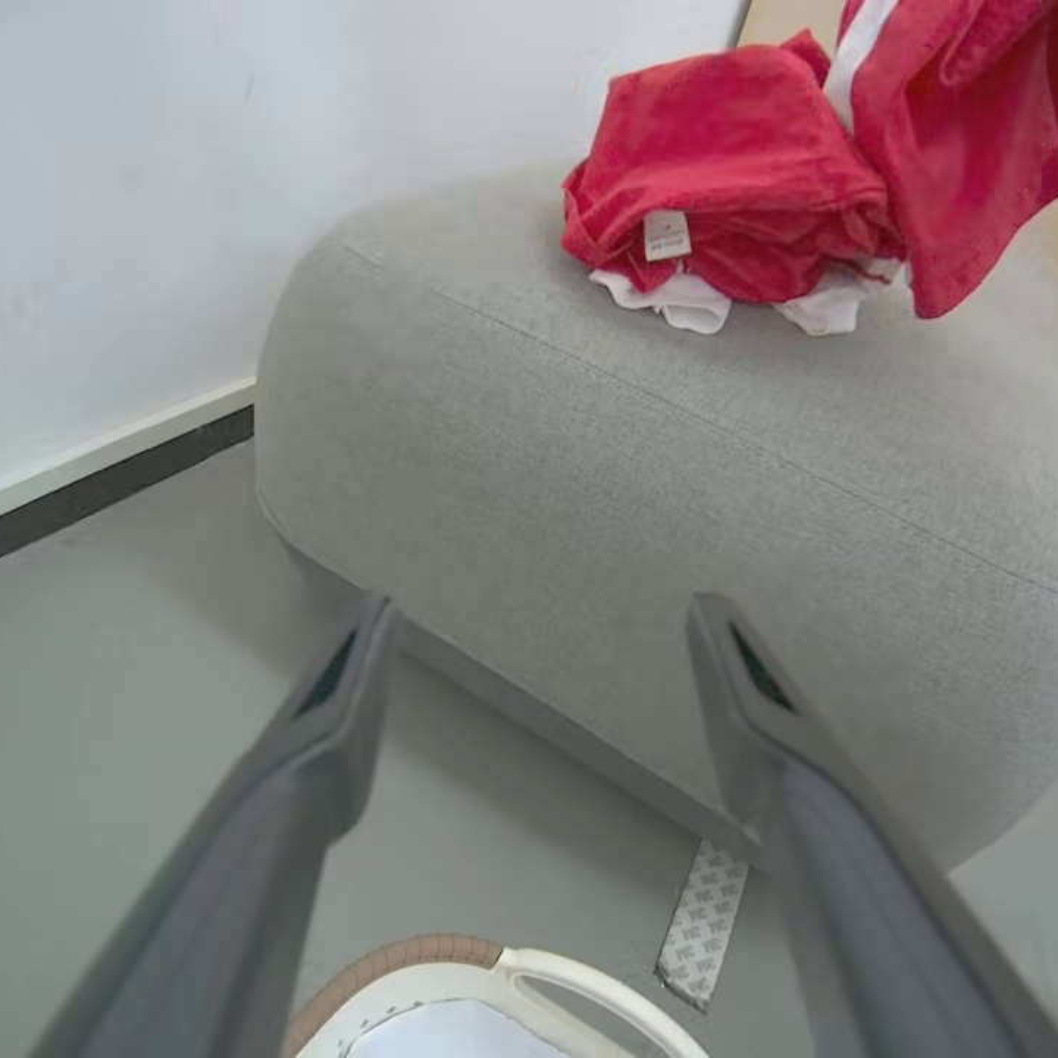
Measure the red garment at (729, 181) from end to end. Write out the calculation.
Actual size: about 15.2 cm
Edge pixels: (566, 220), (857, 151)
Apparent size = sqrt((857 - 566)^2 + (220 - 151)^2) = 299 px
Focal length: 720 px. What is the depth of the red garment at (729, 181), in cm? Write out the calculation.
Distance from the camera = focal length * actual size / apparent size = 720 * 15.2 / 299 = 36.6 cm
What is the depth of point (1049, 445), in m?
0.39
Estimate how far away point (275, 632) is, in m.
0.60
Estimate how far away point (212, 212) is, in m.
0.60
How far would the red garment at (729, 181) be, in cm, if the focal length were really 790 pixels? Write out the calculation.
Distance from the camera = focal length * actual size / apparent size = 790 * 15.2 / 299 = 40.2 cm
